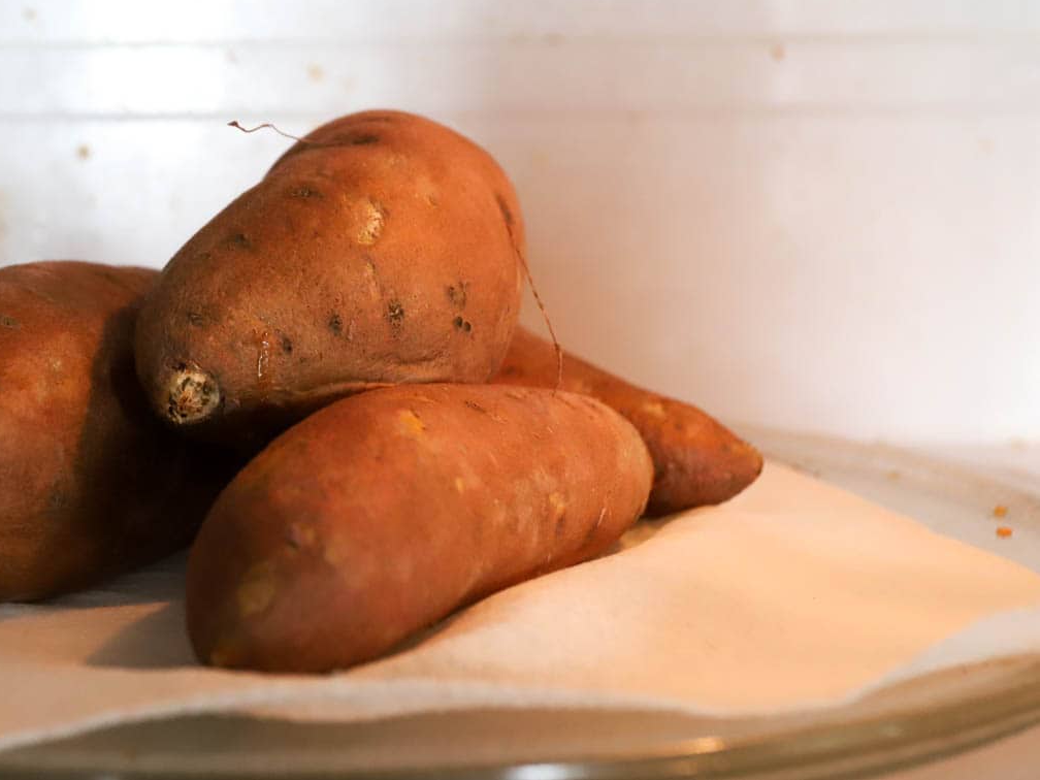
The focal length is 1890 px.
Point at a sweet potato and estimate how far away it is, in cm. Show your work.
Position in the image: (404, 520)
Edges: (186, 604), (637, 436)
Apparent size = √((637 − 186)² + (604 − 436)²) = 481 px
True size ≈ 9.9 cm
Depth = focal length × true size ÷ apparent size = 1890 × 9.9 ÷ 481 = 38.9 cm
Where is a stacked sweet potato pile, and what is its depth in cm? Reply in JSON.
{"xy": [216, 413], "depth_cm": 42.3}
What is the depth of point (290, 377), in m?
0.427
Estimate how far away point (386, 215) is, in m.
0.449
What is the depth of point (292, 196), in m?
0.446
